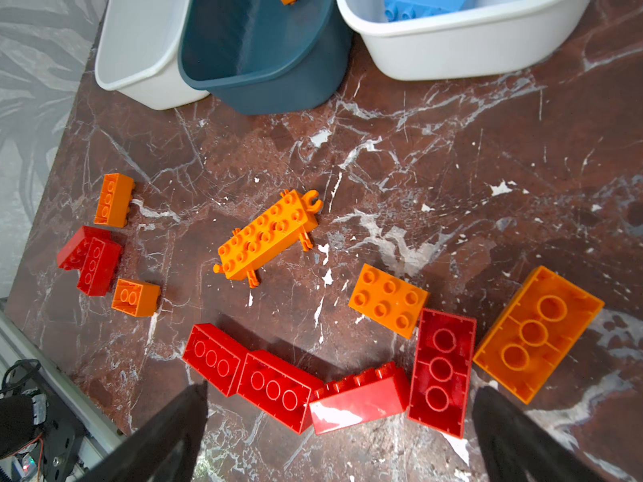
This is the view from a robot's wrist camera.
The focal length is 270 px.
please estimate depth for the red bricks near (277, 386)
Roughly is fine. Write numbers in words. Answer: two hundred fifteen millimetres
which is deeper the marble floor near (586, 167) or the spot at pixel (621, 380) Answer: the marble floor near (586, 167)
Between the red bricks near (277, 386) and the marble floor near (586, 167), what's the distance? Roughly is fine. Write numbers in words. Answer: two hundred fifty-five millimetres
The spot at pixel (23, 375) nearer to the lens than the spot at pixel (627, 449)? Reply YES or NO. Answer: NO
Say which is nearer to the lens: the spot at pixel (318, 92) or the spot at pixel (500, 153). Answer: the spot at pixel (500, 153)
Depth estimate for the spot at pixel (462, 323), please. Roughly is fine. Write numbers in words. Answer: one hundred sixty-two millimetres
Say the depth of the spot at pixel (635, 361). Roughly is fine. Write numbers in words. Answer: one hundred thirty-eight millimetres
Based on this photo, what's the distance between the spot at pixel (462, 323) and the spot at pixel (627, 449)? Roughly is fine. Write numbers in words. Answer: ninety-seven millimetres
